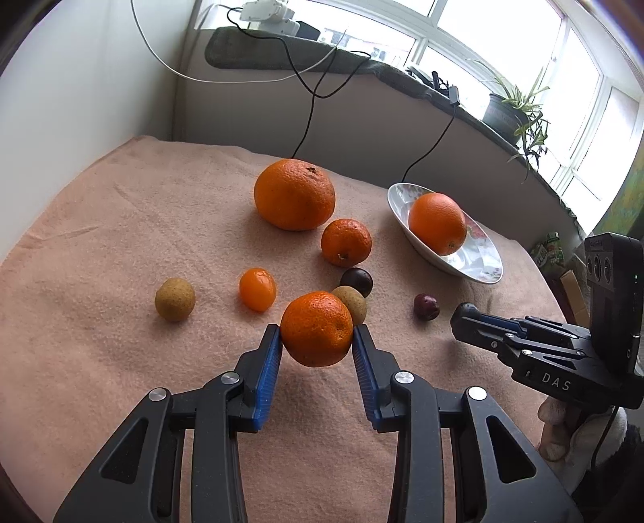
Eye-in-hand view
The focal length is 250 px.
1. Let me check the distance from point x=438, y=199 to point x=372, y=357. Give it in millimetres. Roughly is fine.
Between point x=438, y=199 and point x=372, y=357, the distance is 205 mm.
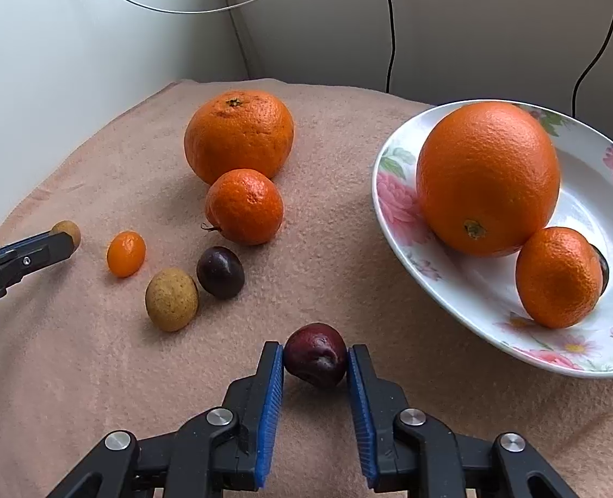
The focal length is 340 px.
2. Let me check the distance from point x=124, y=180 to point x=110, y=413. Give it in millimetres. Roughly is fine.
Between point x=124, y=180 and point x=110, y=413, the distance is 201 mm.
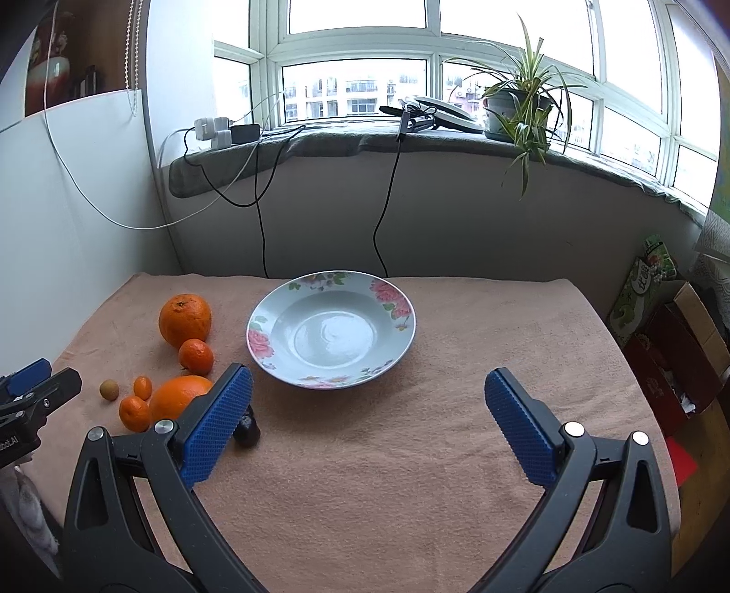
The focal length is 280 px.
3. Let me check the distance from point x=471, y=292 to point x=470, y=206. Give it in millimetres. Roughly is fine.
Between point x=471, y=292 and point x=470, y=206, the distance is 187 mm.
